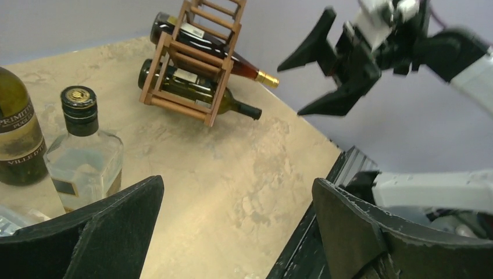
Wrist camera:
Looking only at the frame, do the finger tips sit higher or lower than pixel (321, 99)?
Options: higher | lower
lower
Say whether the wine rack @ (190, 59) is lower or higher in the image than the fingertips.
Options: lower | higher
higher
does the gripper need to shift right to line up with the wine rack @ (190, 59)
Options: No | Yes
No
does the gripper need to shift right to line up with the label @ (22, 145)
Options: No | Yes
No
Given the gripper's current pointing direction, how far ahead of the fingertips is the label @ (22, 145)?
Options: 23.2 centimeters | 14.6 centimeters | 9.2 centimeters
14.6 centimeters
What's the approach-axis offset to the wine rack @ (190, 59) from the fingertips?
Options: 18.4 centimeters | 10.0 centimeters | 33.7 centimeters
33.7 centimeters
